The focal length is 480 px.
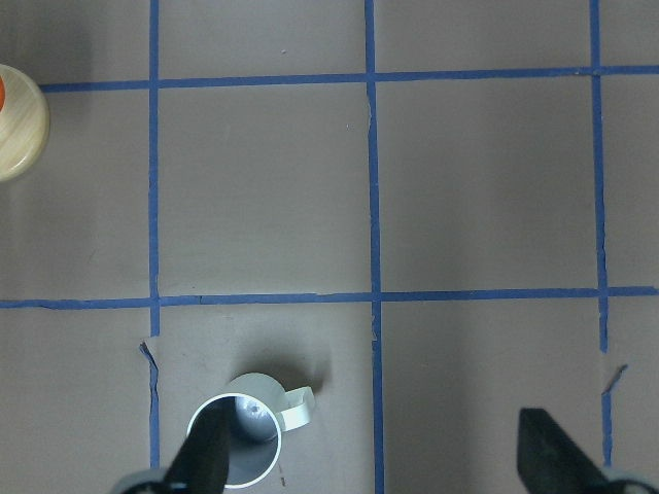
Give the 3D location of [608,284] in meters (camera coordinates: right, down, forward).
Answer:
(0.293, 0.038, 0.507)

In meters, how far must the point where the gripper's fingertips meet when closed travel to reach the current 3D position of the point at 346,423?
0.373

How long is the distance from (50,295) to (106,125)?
0.198 meters

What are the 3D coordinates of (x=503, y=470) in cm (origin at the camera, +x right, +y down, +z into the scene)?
(18.0, 23.4, 50.3)

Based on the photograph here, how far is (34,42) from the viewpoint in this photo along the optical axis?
0.534 metres

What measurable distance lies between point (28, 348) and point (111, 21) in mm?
374

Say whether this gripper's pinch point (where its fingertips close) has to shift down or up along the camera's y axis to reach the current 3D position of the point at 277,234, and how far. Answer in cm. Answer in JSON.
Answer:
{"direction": "up", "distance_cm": 7.4}

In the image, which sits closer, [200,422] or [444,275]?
[200,422]

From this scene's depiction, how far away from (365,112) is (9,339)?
0.462 m

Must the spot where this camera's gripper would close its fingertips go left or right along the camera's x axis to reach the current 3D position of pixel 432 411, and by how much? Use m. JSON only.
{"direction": "right", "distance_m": 0.095}

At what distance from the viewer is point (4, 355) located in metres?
0.522

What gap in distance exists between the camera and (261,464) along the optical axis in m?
0.446

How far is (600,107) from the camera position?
513mm

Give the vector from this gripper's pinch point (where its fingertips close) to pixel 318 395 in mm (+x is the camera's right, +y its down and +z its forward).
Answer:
(-27, 100, 352)

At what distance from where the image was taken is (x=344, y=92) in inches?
20.55

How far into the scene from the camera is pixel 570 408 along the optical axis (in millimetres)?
503

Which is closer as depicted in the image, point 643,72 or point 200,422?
point 200,422

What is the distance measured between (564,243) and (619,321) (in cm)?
10.0

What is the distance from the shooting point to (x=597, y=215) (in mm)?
510

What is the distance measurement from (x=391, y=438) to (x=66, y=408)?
35.4cm

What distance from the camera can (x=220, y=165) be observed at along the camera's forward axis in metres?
0.523

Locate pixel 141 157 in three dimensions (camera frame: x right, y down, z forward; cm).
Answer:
(-21.0, -10.0, 52.6)

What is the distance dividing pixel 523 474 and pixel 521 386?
40.0cm

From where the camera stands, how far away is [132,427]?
1.692 ft
